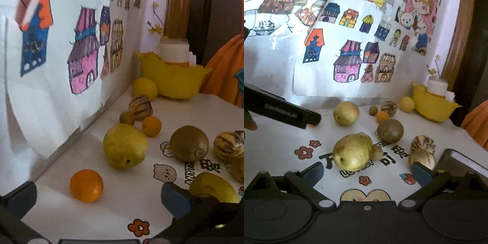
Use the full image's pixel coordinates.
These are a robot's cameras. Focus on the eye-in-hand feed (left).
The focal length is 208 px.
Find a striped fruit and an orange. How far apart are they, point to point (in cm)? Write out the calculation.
Striped fruit: pixel (228, 146), depth ≈ 26.9 cm
Orange: pixel (86, 185), depth ≈ 19.5 cm
Difference across the image ≈ 20.9 cm
Depth difference = 26.9 − 19.5 = 7.4 cm
Distance = √(difference across the image² + depth difference²) = √(20.9² + 7.4²) = 22.2 cm
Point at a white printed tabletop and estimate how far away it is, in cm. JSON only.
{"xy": [119, 213], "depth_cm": 19.5}
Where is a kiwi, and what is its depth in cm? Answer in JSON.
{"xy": [189, 143], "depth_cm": 26.2}
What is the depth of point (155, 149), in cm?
30.9
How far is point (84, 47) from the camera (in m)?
0.246
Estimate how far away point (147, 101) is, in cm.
37.4
